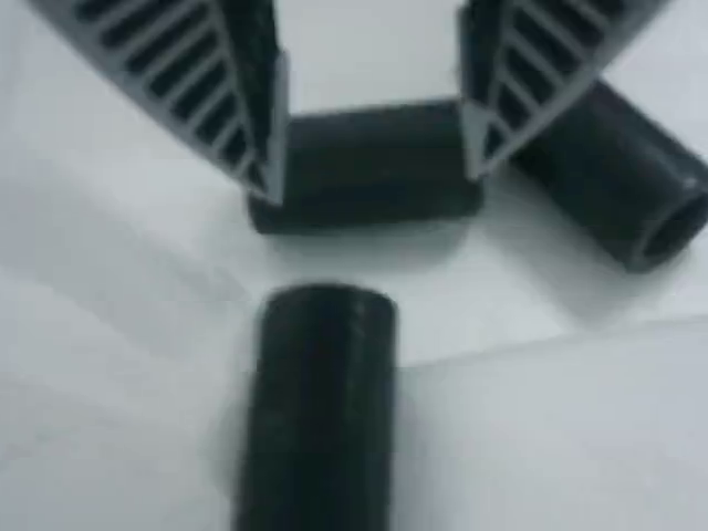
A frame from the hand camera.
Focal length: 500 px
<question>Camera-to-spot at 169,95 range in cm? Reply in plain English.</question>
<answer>I'd say 7.1 centimetres.</answer>
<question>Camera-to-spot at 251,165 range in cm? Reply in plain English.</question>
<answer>I'd say 9.1 centimetres.</answer>
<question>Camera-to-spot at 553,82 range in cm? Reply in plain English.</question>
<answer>I'd say 7.3 centimetres.</answer>
